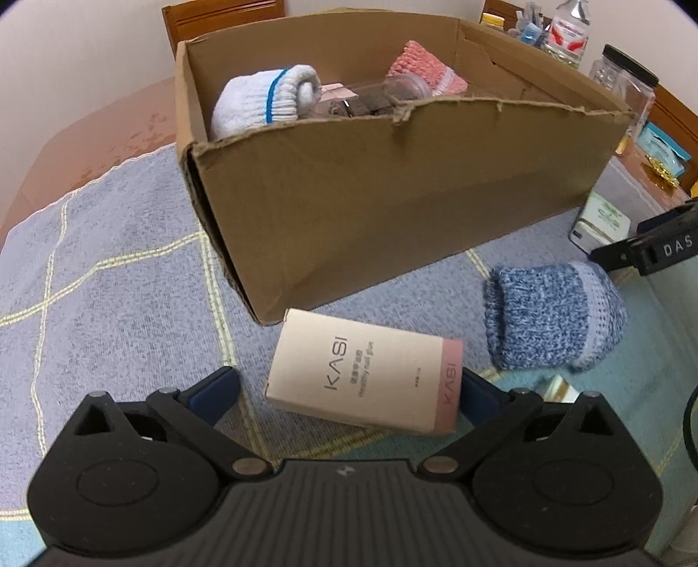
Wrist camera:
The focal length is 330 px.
Prompt: Of the open brown cardboard box at (391, 196) and the spot at pixel (425, 258), which has the smaller depth?
Response: open brown cardboard box at (391, 196)

Prompt: From where the camera stands, is the spot at pixel (308, 183) or the pale cream-and-pink KASI carton at (367, 377) closer?
Response: spot at pixel (308, 183)

Prompt: Which of the spot at pixel (367, 271) or the spot at pixel (535, 241) is the shorter distance from the camera?
Response: spot at pixel (367, 271)

Prompt: From where the camera sits, does the spot at pixel (346, 379) lie nearer than the spot at pixel (174, 372)? Reply YES or NO.
Response: YES

Prompt: From where this photo was taken, how far away is the rolled blue-and-white knitted sock at (552, 315)? In inches, please.
Response: 5.2

Prompt: Quick one: depth of the spot at pixel (253, 387)? In inches, please.
Response: 5.8

